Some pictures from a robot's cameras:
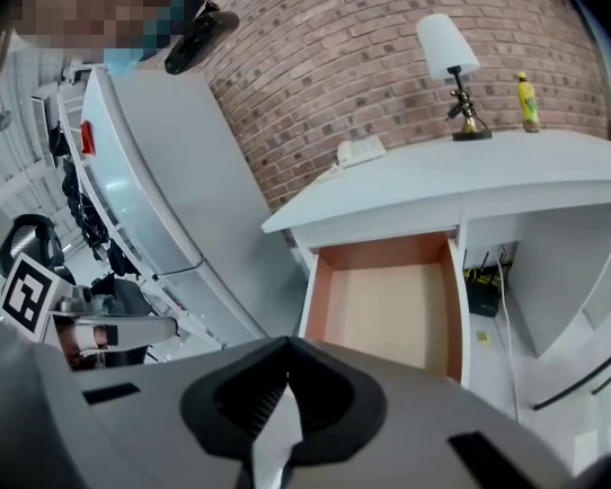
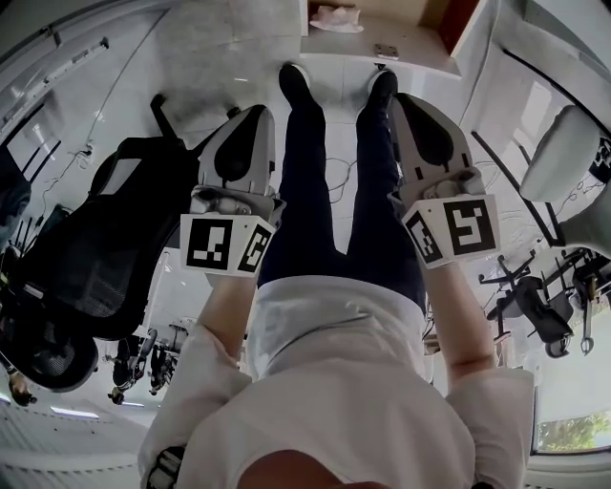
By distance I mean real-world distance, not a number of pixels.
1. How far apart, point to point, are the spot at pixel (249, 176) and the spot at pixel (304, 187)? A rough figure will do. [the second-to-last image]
29 cm
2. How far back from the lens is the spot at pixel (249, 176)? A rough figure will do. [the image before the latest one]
84 cm
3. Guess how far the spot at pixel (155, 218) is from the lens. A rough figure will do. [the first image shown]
43 cm
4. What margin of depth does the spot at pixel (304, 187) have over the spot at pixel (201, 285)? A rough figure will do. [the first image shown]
32 cm
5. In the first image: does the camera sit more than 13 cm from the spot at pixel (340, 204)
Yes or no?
yes
